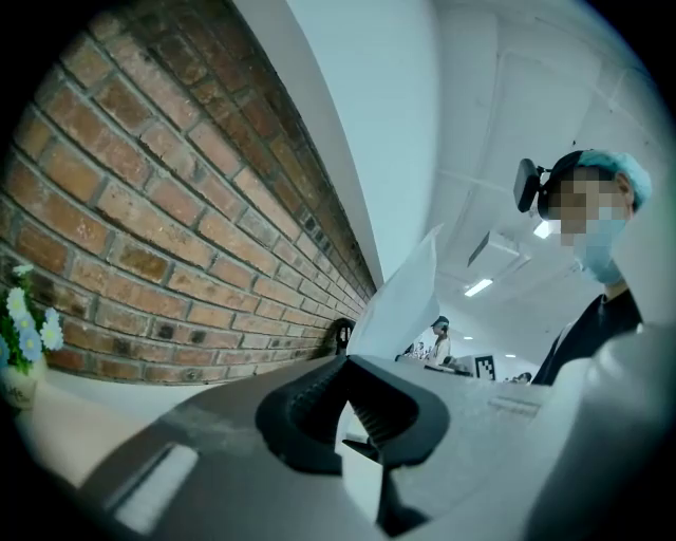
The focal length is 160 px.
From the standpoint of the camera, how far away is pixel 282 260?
44.6 cm

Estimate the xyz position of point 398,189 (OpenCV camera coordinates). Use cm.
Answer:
(24.3, -37.0, 62.5)

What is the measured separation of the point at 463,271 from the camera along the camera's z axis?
3060 mm

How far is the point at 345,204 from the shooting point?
490mm

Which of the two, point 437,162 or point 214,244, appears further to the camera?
point 437,162

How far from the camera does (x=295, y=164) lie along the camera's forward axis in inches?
13.83

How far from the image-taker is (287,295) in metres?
0.516

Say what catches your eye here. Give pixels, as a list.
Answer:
- paper (407, 296)

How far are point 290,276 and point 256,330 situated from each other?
0.661 ft

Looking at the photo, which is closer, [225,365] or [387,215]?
[225,365]

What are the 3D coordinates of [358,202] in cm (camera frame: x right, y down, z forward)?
(4.6, -21.2, 44.3)

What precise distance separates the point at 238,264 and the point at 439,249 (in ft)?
11.439

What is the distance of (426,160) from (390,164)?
29.38 inches

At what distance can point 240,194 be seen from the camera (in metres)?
0.277

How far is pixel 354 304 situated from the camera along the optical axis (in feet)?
3.764

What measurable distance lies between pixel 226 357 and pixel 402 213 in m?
0.991

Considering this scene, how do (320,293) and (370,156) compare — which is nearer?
(370,156)

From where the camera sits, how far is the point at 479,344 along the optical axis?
170.41 inches
